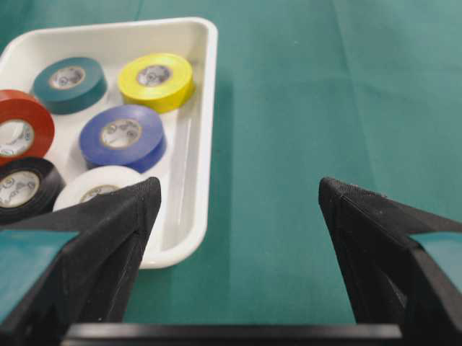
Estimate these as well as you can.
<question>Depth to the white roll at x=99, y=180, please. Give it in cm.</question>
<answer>36.7 cm.</answer>
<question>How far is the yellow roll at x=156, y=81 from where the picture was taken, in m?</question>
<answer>0.458 m.</answer>
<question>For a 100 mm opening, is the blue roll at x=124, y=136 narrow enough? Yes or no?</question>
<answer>Yes.</answer>
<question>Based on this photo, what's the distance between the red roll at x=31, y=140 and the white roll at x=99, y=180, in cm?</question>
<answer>8.2 cm.</answer>
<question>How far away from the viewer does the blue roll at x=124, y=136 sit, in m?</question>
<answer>0.425 m.</answer>
